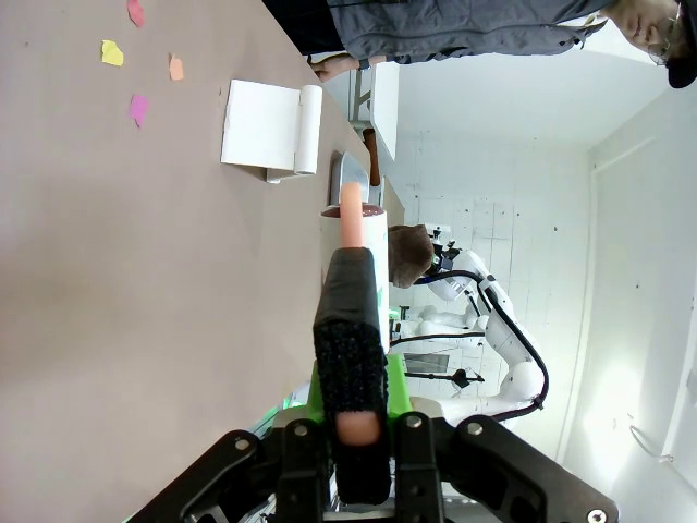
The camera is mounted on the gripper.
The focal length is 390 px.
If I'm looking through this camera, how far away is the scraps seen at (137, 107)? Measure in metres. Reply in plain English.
Looks like 0.27 m.

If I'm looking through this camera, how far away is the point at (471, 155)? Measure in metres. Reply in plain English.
Looks like 3.87 m.

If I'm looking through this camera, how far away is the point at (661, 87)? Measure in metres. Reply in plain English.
Looks like 1.79 m.

